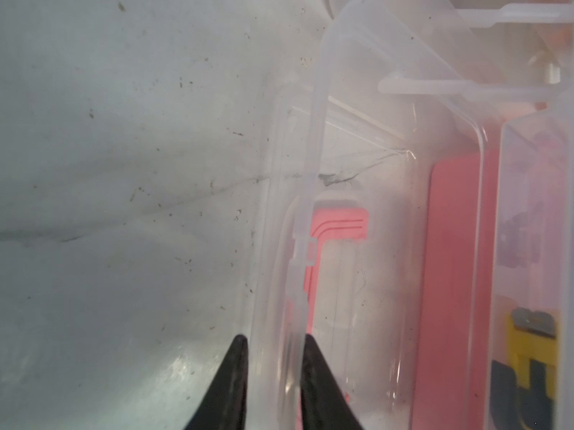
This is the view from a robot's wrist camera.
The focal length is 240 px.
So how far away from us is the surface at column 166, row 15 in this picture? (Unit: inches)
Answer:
4.2
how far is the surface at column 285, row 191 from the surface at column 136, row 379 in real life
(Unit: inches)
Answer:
4.3
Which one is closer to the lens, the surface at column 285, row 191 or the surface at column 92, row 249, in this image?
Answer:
surface at column 92, row 249
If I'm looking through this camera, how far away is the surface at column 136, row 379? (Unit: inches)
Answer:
4.0
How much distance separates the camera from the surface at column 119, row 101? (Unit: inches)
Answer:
3.8
